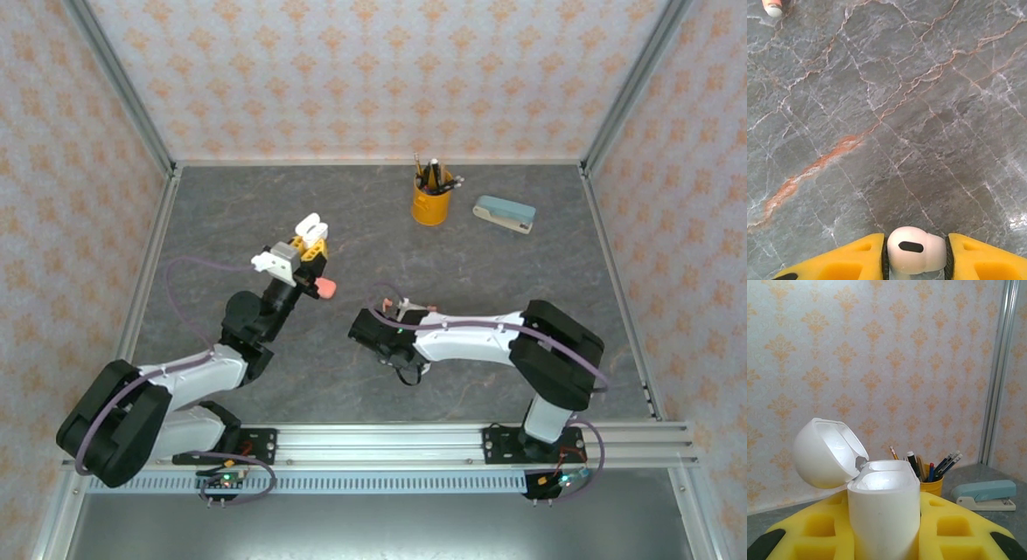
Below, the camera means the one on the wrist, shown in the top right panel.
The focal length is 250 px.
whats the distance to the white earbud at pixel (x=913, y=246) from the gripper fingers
0.8 centimeters
